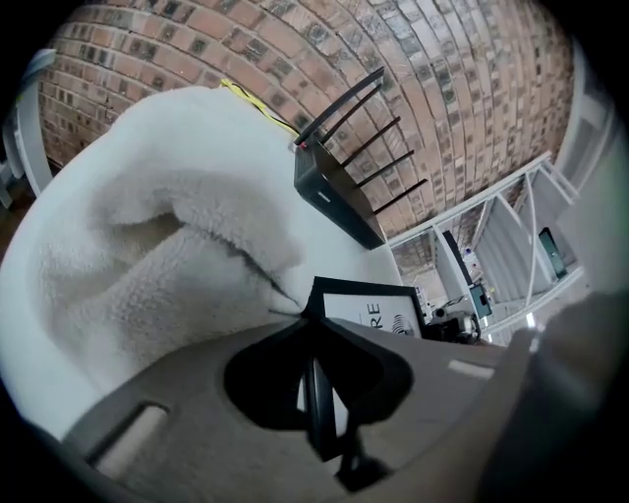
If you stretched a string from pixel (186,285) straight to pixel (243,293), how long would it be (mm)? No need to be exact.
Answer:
35 mm
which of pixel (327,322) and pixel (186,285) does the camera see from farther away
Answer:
pixel (327,322)
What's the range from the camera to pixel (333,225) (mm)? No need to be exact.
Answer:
248 mm
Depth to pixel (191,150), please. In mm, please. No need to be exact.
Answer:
92 mm
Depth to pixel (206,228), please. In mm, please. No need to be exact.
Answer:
83 mm
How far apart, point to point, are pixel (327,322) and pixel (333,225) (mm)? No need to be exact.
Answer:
178 mm
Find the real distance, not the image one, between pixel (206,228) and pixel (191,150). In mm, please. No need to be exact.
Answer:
81 mm
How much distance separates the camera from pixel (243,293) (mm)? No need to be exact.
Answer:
88 mm
